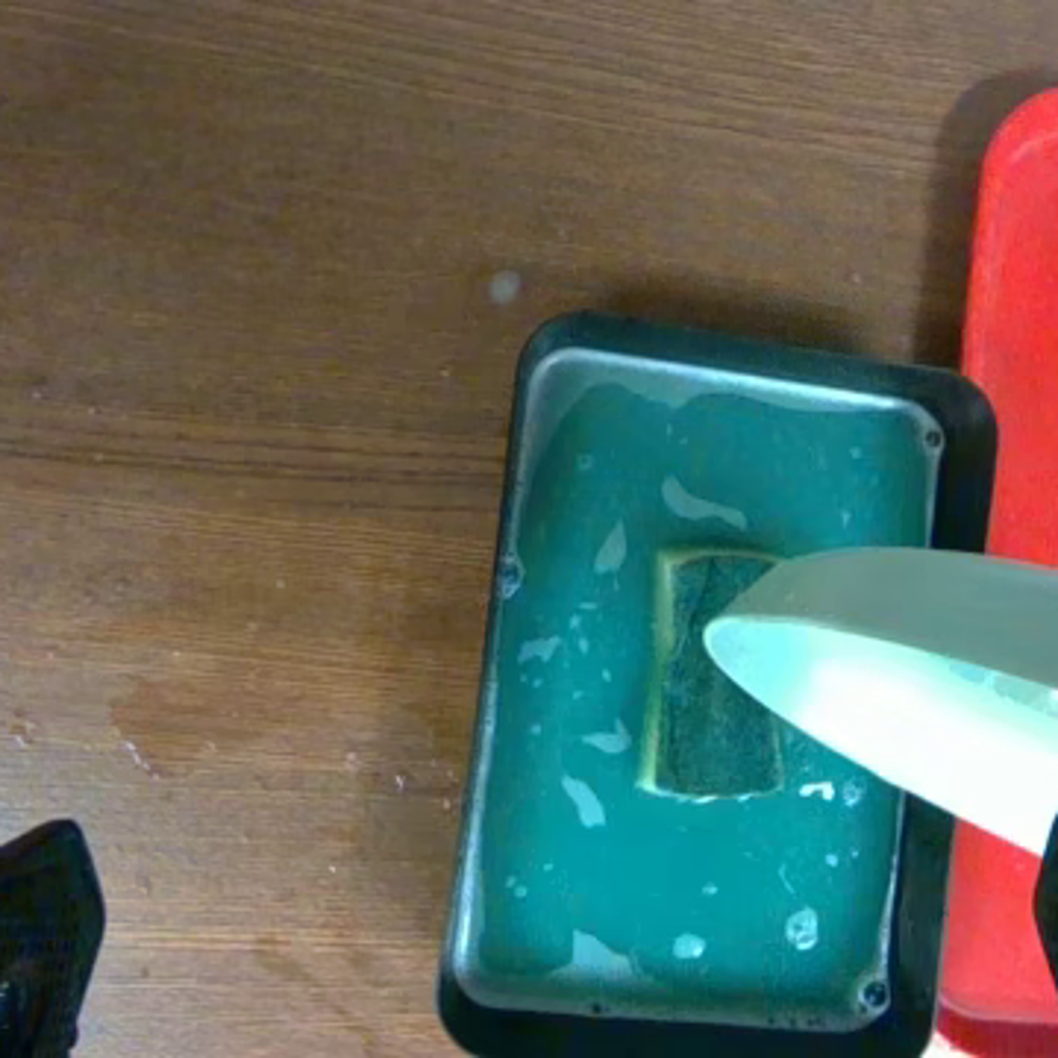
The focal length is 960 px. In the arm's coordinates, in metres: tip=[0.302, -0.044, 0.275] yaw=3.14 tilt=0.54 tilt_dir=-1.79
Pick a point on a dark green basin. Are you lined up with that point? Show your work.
Dark green basin: at (521, 592)
Going straight down, the gripper lands at: (483, 665)
Offset right in the image ≈ 0.015 m
Offset up in the image ≈ 0.028 m
Image right, in the arm's axes = (cos(yaw), sin(yaw)) = (cos(3.14), sin(3.14)) = (-1.000, 0.002)
Image up, in the arm's axes = (-sin(yaw), cos(yaw)) = (-0.002, -1.000)
Move = offset right × image right + offset up × image up = 0.015 × (-1.000, 0.002) + 0.028 × (-0.002, -1.000) = (-0.015, -0.028) m
Goal = tip + move = (0.302, -0.044) + (-0.015, -0.028) = (0.287, -0.072) m
Distance to move = √((-0.015)² + (-0.028)²) = 0.032 m
Lined up (within 0.02 m)? 0.032 ≥ 0.02, so no
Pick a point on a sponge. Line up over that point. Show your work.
Sponge: at (712, 721)
Going straight down, the gripper lands at: (483, 665)
Offset right in the image ≈ 0.087 m
Offset up in the image ≈ -0.020 m
Image right, in the arm's axes = (cos(yaw), sin(yaw)) = (cos(3.14), sin(3.14)) = (-1.000, 0.002)
Image up, in the arm's axes = (-sin(yaw), cos(yaw)) = (-0.002, -1.000)
Move = offset right × image right + offset up × image up = 0.087 × (-1.000, 0.002) + (-0.020) × (-0.002, -1.000) = (-0.087, 0.020) m
Goal = tip + move = (0.302, -0.044) + (-0.087, 0.020) = (0.215, -0.024) m
Distance to move = √((-0.087)² + 0.020²) = 0.089 m
Already lined up (within 0.02 m)? 0.089 ≥ 0.02, so no
